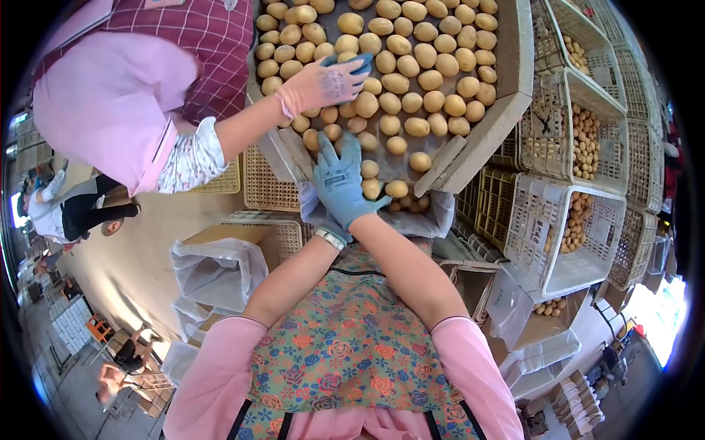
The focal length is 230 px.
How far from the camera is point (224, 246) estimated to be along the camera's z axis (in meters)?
0.847

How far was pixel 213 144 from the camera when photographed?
0.282m

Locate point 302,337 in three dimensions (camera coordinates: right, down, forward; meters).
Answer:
(-0.056, 0.152, 0.277)

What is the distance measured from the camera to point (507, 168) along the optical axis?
2.349ft

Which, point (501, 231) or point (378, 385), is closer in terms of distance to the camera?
point (378, 385)

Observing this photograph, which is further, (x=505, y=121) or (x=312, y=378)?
(x=505, y=121)

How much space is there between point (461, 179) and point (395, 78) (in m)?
0.234

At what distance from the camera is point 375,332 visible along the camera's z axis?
0.931ft

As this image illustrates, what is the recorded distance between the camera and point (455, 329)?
0.863ft

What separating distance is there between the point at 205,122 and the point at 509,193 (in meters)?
0.969

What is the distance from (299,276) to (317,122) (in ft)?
1.110

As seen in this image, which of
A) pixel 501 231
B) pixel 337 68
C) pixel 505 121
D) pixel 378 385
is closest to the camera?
pixel 378 385

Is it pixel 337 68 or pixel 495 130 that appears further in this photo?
pixel 495 130

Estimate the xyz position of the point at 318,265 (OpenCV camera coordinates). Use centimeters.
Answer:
(-5.1, 7.9, 44.4)

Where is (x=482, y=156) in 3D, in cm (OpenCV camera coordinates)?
(26.1, -13.0, 35.8)

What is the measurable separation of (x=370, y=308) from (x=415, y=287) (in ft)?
0.272

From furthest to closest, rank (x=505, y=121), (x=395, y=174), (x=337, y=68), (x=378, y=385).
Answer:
1. (x=395, y=174)
2. (x=505, y=121)
3. (x=337, y=68)
4. (x=378, y=385)

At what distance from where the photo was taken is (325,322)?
1.034ft

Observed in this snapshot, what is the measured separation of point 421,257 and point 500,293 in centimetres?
64.3

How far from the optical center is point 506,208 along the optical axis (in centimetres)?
75.4

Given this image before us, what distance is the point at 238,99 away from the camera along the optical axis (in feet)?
1.144

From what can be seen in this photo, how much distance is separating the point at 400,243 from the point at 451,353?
20.8cm

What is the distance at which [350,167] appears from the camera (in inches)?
17.23
